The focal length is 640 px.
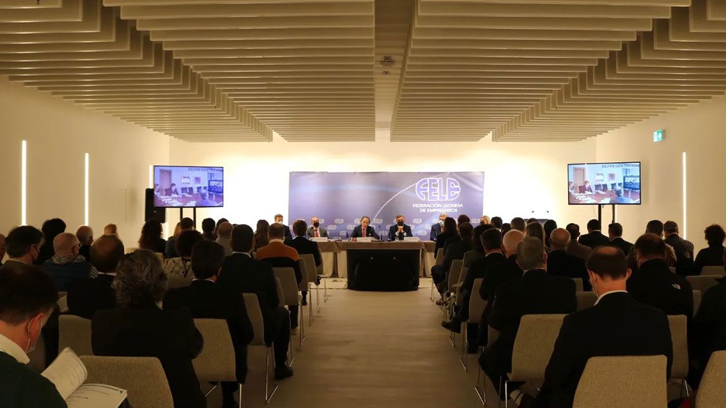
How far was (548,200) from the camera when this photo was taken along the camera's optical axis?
50.5 feet

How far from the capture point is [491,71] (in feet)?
23.3

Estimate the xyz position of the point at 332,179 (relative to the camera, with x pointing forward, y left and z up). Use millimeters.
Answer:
(15214, 725, 580)

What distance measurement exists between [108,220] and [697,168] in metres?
9.93

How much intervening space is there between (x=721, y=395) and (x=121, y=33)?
587 cm

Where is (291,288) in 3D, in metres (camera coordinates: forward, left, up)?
(6.12, 0.68, -0.82)

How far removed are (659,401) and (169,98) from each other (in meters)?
7.74

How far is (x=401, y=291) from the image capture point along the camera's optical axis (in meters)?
10.0

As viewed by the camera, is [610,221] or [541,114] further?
[610,221]

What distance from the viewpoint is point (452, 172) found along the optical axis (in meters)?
15.2

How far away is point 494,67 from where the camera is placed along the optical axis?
22.9ft

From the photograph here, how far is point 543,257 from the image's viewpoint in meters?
3.95

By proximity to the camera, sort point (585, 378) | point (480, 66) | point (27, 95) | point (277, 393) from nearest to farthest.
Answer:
point (585, 378), point (277, 393), point (480, 66), point (27, 95)

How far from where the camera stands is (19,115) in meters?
8.38

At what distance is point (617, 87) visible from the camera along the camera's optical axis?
8.09 m

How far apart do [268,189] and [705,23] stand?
11.3 m

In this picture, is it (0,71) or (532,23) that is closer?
(532,23)

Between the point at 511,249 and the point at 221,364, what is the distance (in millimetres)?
2556

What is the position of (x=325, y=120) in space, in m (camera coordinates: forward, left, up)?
(11.02, 0.65, 1.45)

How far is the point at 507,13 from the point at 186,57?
3295 millimetres

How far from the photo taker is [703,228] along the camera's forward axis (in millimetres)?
9760

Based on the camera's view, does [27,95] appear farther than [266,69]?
Yes

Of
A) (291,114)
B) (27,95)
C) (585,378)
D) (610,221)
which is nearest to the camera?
(585,378)
